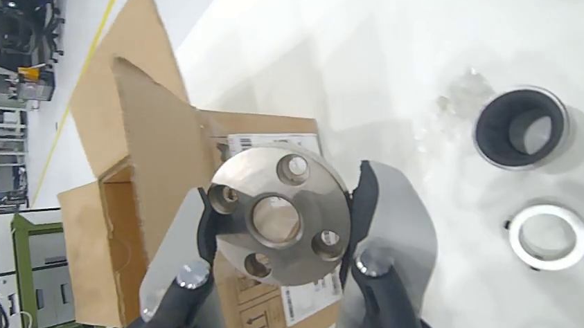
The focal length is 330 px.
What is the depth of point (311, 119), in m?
0.381
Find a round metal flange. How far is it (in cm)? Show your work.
Pixel: (281, 199)
Edges: (268, 146), (293, 284)
Apparent size = sqrt((293 - 268)**2 + (284 - 146)**2) = 140 px
True size ~ 5.1 cm
Depth = focal length * true size / apparent size = 330 * 5.1 / 140 = 12.0 cm
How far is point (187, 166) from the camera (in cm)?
20.9
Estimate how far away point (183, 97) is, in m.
0.274
